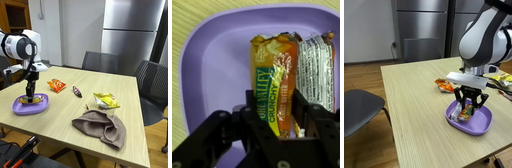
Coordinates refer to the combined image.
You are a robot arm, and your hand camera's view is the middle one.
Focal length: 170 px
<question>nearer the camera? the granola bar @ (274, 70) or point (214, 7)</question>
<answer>the granola bar @ (274, 70)</answer>
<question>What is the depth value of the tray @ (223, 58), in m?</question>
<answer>0.196 meters</answer>
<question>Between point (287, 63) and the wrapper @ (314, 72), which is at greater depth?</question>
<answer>the wrapper @ (314, 72)</answer>
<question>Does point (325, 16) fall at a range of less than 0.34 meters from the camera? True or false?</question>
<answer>true</answer>
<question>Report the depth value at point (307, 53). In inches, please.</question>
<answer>6.5 inches</answer>
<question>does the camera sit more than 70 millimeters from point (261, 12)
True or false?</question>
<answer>true</answer>
